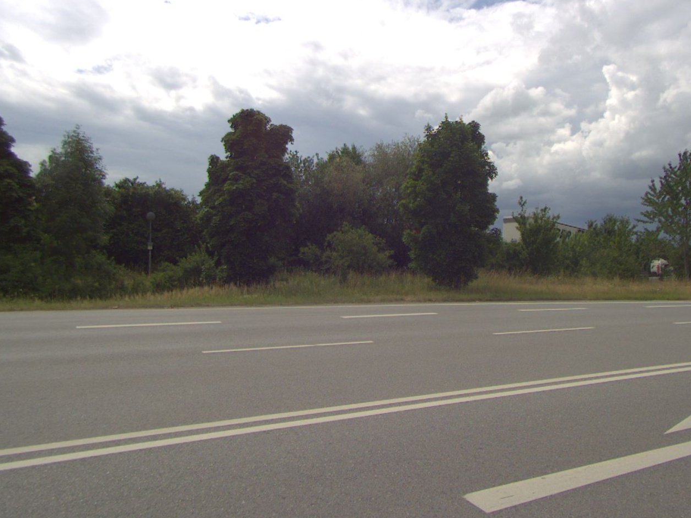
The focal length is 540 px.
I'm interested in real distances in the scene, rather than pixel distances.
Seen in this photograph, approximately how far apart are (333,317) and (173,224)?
22576 mm

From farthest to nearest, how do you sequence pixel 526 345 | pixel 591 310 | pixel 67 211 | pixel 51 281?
pixel 67 211 > pixel 51 281 > pixel 591 310 > pixel 526 345

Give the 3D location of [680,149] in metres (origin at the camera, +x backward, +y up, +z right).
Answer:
(-38.68, 7.48, 23.68)

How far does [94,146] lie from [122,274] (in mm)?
6159

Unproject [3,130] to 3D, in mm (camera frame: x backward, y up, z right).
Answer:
(-23342, 5365, -14844)

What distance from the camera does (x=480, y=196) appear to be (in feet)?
86.4

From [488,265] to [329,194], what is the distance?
12.1m

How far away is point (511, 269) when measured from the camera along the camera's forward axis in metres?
37.5

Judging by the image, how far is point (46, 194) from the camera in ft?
78.6

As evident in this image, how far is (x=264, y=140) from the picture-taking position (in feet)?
81.8

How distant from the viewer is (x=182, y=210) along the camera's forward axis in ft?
109

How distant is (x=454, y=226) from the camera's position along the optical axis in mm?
26386

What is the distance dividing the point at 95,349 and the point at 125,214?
26089mm

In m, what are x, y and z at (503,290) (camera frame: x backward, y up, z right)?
(-23.03, -1.28, 6.65)

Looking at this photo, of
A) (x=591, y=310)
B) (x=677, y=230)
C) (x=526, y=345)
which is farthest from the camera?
(x=677, y=230)

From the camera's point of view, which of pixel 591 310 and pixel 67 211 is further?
pixel 67 211

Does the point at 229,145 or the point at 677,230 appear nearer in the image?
the point at 229,145

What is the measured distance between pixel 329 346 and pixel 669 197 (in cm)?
3840

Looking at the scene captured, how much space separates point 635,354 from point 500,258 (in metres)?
28.7

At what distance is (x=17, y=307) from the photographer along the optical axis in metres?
14.1

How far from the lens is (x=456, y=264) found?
26.4 m

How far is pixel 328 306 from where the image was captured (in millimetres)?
15195
